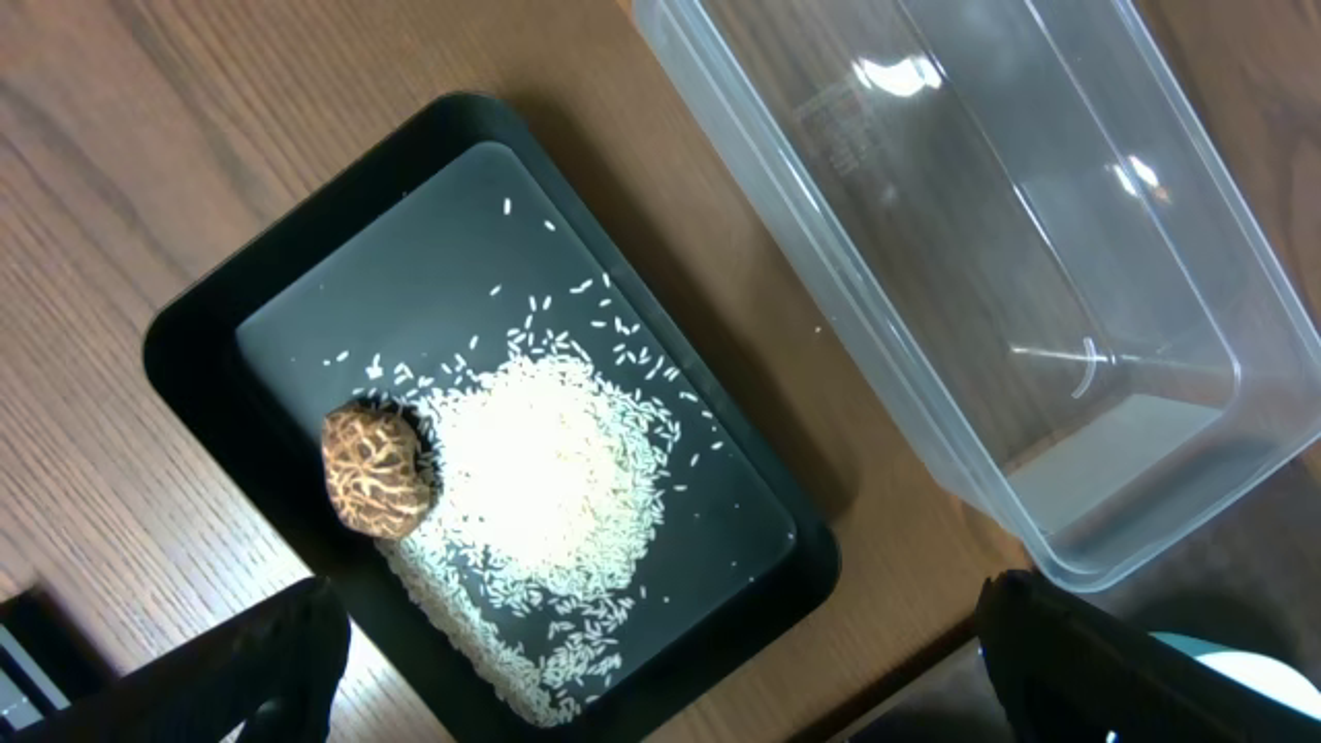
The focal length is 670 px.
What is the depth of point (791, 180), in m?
0.245
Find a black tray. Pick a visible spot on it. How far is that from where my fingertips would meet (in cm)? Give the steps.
Where the fingertips would meet: at (658, 610), depth ≈ 9.5 cm
Black tray: at (292, 306), depth ≈ 31.2 cm
Ahead = object depth − fingertip depth = 31.2 − 9.5 = 21.7 cm
Right of the fingertips ≈ -17.4 cm
Down from the fingertips ≈ -6.5 cm
Total distance = √(ahead² + right² + down²) = √(21.7² + (-17.4)² + (-6.5)²) = 28.6 cm
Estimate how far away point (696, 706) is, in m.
0.339
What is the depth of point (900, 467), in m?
0.339
